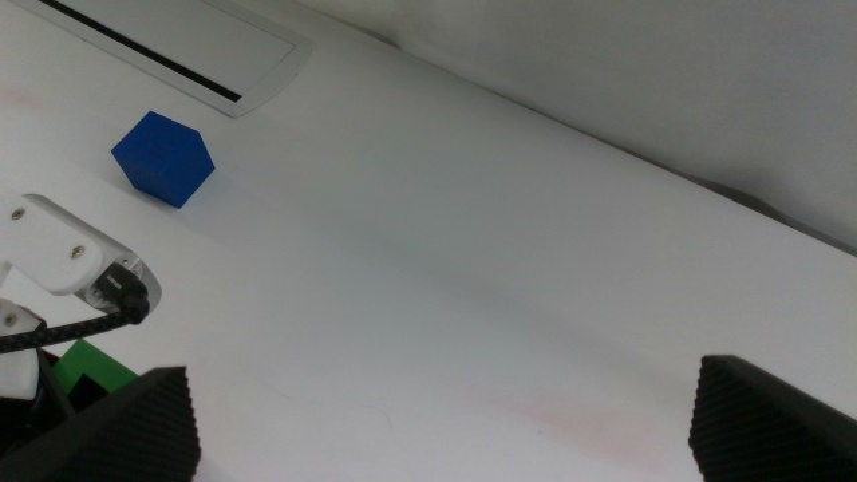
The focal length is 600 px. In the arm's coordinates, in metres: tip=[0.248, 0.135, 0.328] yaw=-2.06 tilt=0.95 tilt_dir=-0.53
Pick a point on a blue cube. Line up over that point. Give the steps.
Blue cube: pixel (165, 158)
Going straight down, the gripper lands: below the picture
Error right in the picture ≈ -0.203 m
Error up in the picture ≈ 0.287 m
Picture right, in the arm's axes = (cos(yaw), sin(yaw)) = (cos(-2.06), sin(-2.06)) = (-0.470, -0.883)
Picture up, in the arm's axes = (-sin(yaw), cos(yaw)) = (0.883, -0.470)
Move = error right * picture right + error up * picture up = -0.203 * (-0.470, -0.883) + 0.287 * (0.883, -0.470) = (0.349, 0.044) m
Target = tip + move = (0.248, 0.135) + (0.349, 0.044) = (0.597, 0.179) m
Length of the move = sqrt(0.349^2 + 0.044^2) = 0.352 m
Lined up before moving (within 0.02 m)? 0.352 >= 0.02, so no
